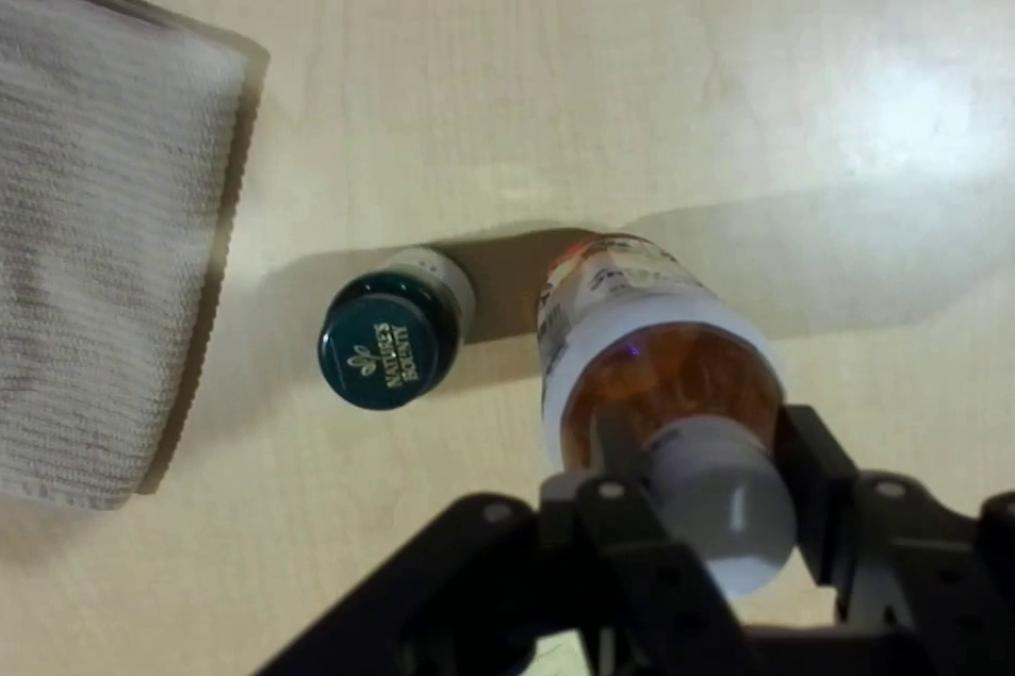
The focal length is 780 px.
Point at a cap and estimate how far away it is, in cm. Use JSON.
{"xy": [381, 363], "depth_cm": 26.6}
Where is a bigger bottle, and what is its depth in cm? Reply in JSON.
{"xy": [652, 349], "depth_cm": 19.2}
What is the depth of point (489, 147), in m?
0.350
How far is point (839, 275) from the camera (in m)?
0.371
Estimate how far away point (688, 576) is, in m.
0.098
